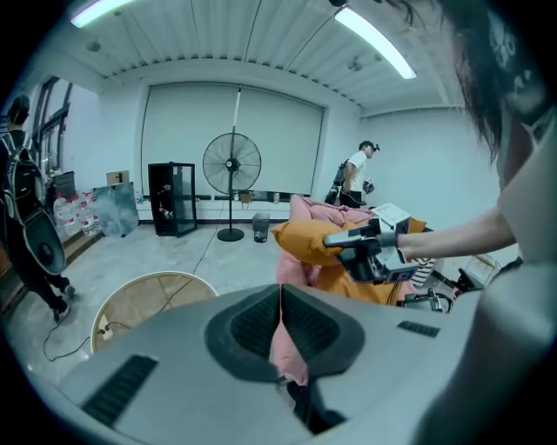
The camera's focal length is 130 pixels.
the depth at the standing fan at (232, 166)?

The depth is 5.1 feet.

I wonder if point (218, 133) is further away from the camera than point (377, 197). Reply YES or NO.

NO

Let me know the depth of point (325, 135).

The camera is 7.6 feet from point (325, 135).

